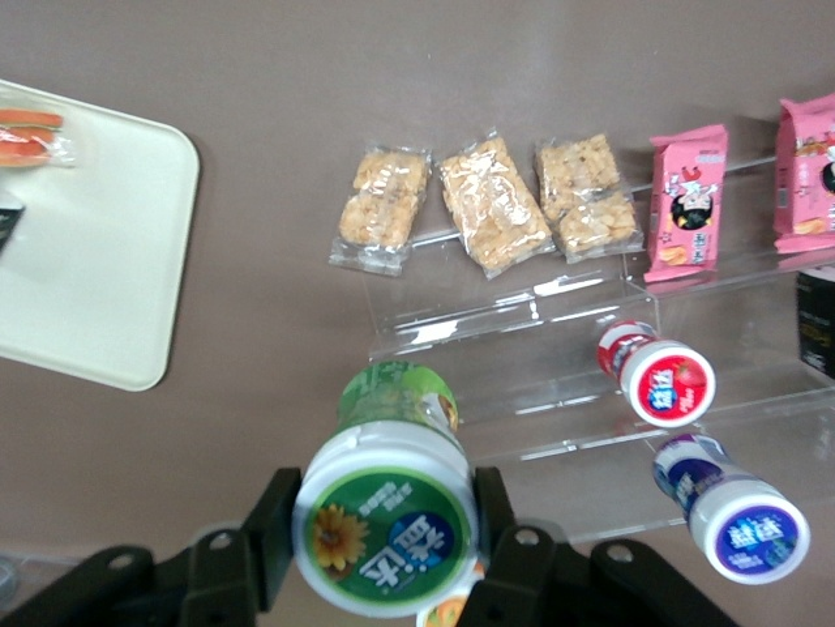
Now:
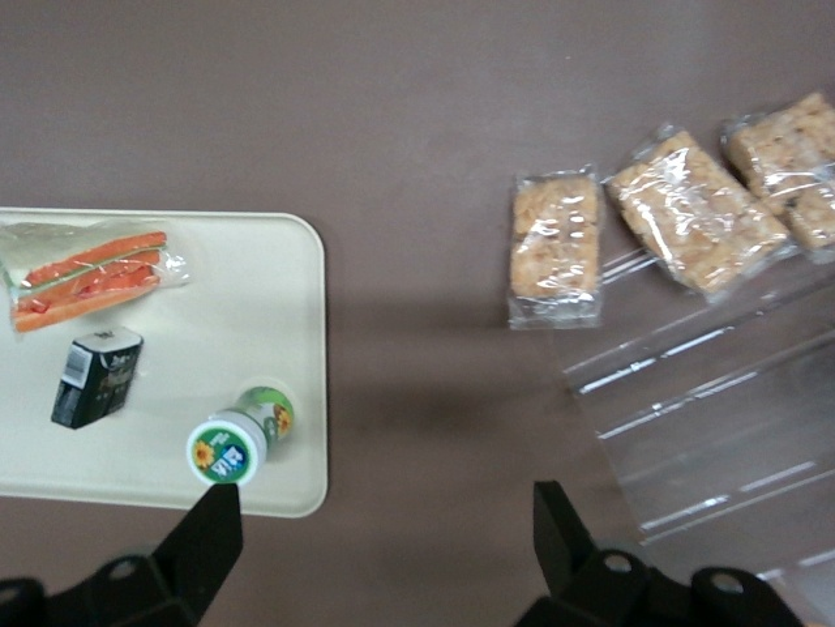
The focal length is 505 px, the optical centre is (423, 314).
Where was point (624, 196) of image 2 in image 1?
[445, 178]
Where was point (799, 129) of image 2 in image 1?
[582, 158]
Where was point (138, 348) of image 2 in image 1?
[19, 213]
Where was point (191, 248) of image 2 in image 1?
[82, 137]
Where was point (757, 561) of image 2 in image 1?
hidden
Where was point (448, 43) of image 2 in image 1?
[335, 18]
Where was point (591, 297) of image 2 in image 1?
[394, 250]
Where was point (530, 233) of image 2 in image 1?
[362, 189]
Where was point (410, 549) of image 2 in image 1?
[226, 439]
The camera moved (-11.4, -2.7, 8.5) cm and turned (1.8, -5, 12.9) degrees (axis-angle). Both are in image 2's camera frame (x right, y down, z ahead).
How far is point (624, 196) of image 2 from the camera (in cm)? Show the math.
In image 1: (445, 178)
Lens distortion: small
Without the rotation = (445, 178) rotated by (-1.8, 5, -12.9) degrees = (460, 188)
Shift in x = 460 - 624 = -164 px
Pixels from centre = 460 - 423 = 37 px
Depth = (focal length × move right - pixels from centre × move ahead) / shift = (505 × (-11.4) - 37 × 8.5) / (-164) = (-5757 - 314.5) / (-164) = -6071.5 / (-164) = 37.0 cm
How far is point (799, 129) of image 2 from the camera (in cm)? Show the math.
In image 1: (582, 158)
Lens distortion: small
Without the rotation = (582, 158) rotated by (-1.8, 5, -12.9) degrees = (591, 134)
Shift in x = 591 - 799 = -208 px
Pixels from centre = 591 - 423 = 168 px
Depth = (focal length × move right - pixels from centre × move ahead) / shift = (505 × (-11.4) - 168 × 8.5) / (-208) = (-5757 - 1428) / (-208) = -7185 / (-208) = 34.5 cm
